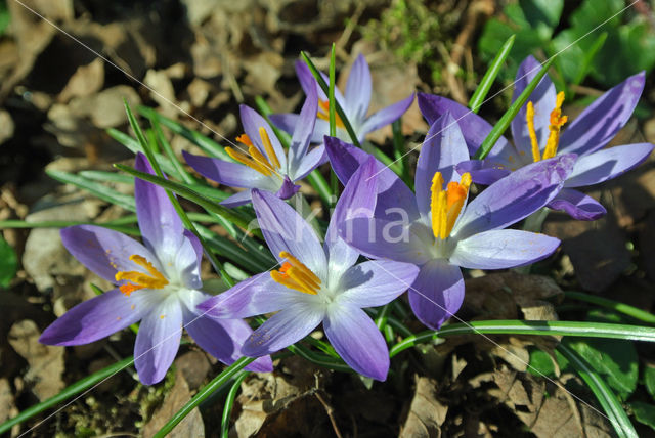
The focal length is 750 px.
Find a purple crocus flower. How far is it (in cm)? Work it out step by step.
Location: (450, 218)
Edges: (342, 224), (559, 189)
Size in pixels = sqrt((559 - 342)^2 + (224 - 189)^2) = 220 px
Actual size ≈ 5.4 cm
Distance from the camera = focal length * actual size / size in pixels = 750 * 5.4 / 220 = 18.4 cm
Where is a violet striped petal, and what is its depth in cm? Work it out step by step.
Location: (96, 318)
Edges: (39, 340), (147, 299)
Size in pixels = sqrt((147 - 39)^2 + (340 - 299)^2) = 116 px
Actual size ≈ 3.1 cm
Distance from the camera = focal length * actual size / size in pixels = 750 * 3.1 / 116 = 20.0 cm
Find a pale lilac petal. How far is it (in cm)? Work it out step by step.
Location: (515, 196)
Edges: (451, 234), (575, 158)
Size in pixels = sqrt((575 - 451)^2 + (234 - 158)^2) = 145 px
Actual size ≈ 3.6 cm
Distance from the camera = focal length * actual size / size in pixels = 750 * 3.6 / 145 = 18.6 cm
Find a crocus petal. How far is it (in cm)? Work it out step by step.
Location: (350, 210)
Edges: (331, 277), (370, 157)
Size in pixels = sqrt((370 - 331)^2 + (277 - 157)^2) = 126 px
Actual size ≈ 3.0 cm
Distance from the camera = focal length * actual size / size in pixels = 750 * 3.0 / 126 = 17.9 cm
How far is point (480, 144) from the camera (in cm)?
20.3
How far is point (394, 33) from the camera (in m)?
0.32
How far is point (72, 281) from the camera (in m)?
0.26
